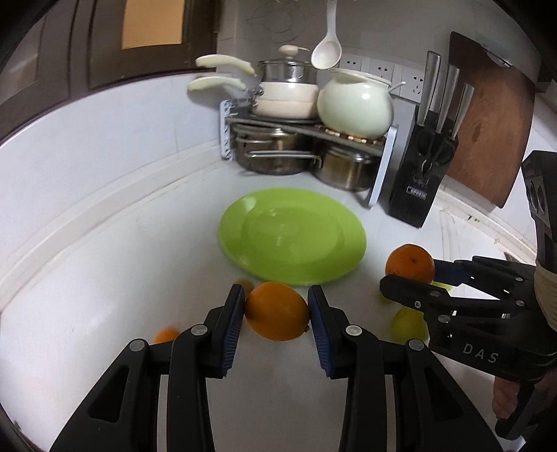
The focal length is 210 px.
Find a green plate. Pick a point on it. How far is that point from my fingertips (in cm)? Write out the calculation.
Where the fingertips would meet: at (275, 291), depth ≈ 13.1 cm
Green plate: at (287, 236), depth ≈ 32.1 cm
Ahead = object depth − fingertip depth = 32.1 − 13.1 = 19.0 cm
Right of the fingertips ≈ 1.7 cm
Down from the fingertips ≈ -3.4 cm
Straight-line distance = √(ahead² + right² + down²) = √(19.0² + 1.7² + (-3.4)²) = 19.4 cm
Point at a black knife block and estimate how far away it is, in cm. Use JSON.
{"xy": [416, 185], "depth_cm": 33.5}
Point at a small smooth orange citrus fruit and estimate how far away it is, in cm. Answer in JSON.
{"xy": [169, 333], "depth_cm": 16.9}
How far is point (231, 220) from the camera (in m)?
0.32
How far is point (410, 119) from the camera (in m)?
0.40
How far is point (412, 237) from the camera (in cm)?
34.6
